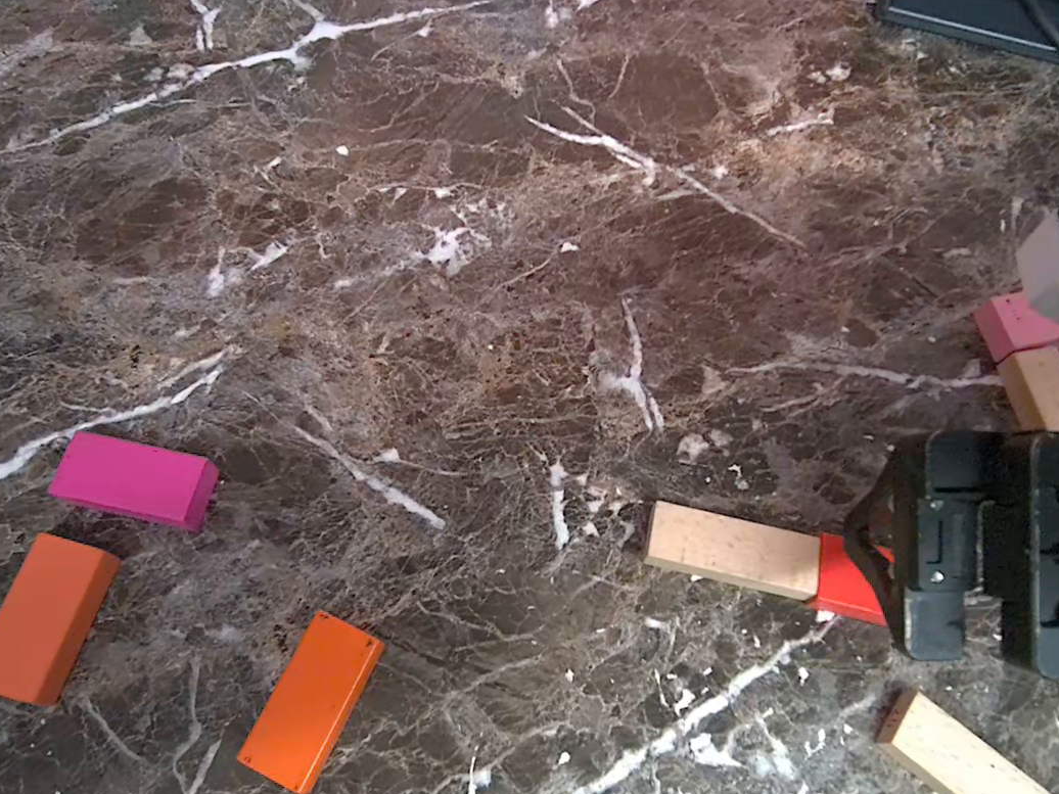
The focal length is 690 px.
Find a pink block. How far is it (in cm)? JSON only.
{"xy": [121, 476], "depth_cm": 29.7}
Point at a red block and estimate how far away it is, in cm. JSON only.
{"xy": [842, 588], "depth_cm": 29.8}
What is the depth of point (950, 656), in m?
0.22
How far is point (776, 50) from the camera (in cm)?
42.3
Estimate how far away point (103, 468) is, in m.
0.30
